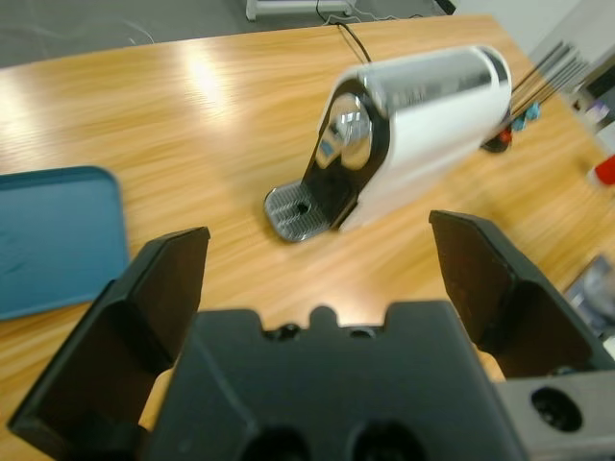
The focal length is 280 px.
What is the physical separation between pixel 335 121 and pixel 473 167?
1.417 ft

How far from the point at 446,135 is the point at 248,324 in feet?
1.002

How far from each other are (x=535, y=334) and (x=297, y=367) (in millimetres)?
63

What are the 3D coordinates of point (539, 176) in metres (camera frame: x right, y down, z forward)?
(0.506, -0.163, 0.635)

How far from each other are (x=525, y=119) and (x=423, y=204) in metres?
0.281

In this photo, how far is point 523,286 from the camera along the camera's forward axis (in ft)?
0.237

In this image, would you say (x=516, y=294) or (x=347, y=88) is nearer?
(x=516, y=294)

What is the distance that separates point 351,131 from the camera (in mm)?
265

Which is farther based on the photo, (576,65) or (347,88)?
(576,65)

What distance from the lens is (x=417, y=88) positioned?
253 millimetres

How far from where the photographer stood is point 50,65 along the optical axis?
1.302 feet

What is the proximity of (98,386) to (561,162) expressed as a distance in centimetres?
92.5

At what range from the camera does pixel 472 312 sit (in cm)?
9.1

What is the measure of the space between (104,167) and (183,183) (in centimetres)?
9.7

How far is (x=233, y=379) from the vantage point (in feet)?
0.153

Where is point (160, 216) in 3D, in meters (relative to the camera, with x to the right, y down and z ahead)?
(-0.198, -0.042, 0.370)

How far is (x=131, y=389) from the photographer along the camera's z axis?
0.255 feet

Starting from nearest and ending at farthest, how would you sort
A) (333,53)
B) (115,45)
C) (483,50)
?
(483,50)
(333,53)
(115,45)

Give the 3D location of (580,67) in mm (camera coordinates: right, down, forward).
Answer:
(435, -296, 446)

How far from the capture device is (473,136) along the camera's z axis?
333 millimetres

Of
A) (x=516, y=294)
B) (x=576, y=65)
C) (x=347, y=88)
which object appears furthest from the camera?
(x=576, y=65)

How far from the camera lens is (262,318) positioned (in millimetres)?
363

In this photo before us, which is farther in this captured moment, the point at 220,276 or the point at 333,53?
the point at 333,53
